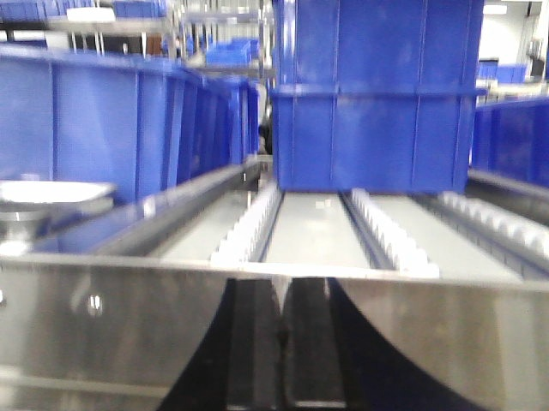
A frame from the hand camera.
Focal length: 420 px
- Could you check which is nearer to the camera, the spot at <172, 301> or the spot at <246, 141>?
- The spot at <172, 301>
- Could you check which is nearer to the camera, the spot at <364, 50> or the spot at <155, 156>?
- The spot at <155, 156>
- how about the spot at <302, 65>, is it farther than 10 inches from the camera
Return a boolean.
- True
- What depth would a depth sensor at the camera report for the spot at <286, 88>? I need it in inches.
- 28.1 inches
- Give the depth of the spot at <384, 46> relative to the camera. I need it in inches.
- 27.0 inches
